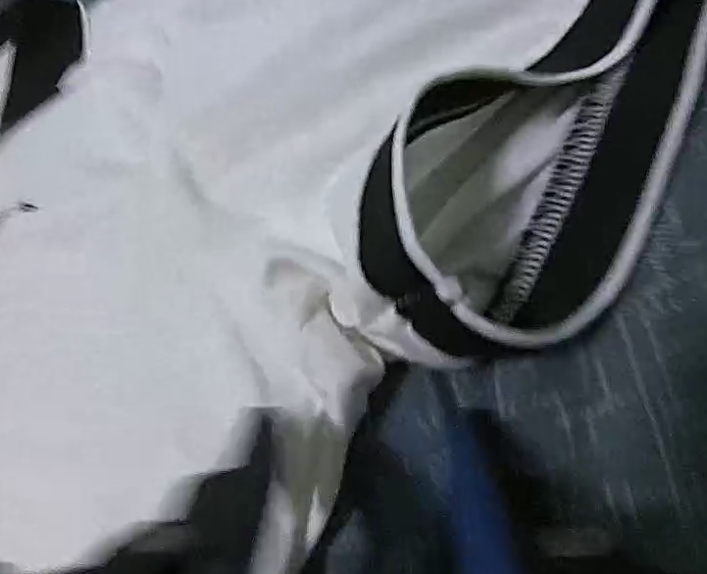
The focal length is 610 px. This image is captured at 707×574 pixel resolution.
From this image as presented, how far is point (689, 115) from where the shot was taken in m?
0.123

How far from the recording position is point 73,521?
0.486ft

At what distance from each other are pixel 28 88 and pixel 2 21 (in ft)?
0.350

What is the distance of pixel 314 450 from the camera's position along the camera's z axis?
12.9 centimetres

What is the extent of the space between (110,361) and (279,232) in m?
0.065

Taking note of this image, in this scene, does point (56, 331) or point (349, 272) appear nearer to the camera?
point (349, 272)

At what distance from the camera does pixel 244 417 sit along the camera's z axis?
137mm

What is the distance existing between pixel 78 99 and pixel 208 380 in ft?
0.526

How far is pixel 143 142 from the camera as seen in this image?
0.642ft

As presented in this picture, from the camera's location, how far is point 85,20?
0.269 metres

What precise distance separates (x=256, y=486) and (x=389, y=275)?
47mm

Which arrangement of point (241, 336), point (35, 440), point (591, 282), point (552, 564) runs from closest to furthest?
1. point (552, 564)
2. point (591, 282)
3. point (241, 336)
4. point (35, 440)

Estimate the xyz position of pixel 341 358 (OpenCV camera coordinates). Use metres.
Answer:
(-0.003, 0.016, 0.134)

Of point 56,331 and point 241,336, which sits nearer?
point 241,336

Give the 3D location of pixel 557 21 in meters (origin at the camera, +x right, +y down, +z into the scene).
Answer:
(0.054, -0.070, 0.141)

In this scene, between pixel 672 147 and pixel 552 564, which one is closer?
pixel 552 564

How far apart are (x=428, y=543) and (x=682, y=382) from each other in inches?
2.47

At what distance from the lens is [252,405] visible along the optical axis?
0.137m

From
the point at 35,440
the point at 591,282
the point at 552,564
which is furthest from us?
the point at 35,440

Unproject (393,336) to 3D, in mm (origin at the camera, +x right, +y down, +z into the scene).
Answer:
(8, 10, 126)

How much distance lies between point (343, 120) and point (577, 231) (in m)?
0.069

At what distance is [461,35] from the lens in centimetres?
15.0

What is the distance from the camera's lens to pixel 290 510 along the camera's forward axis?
0.402 feet
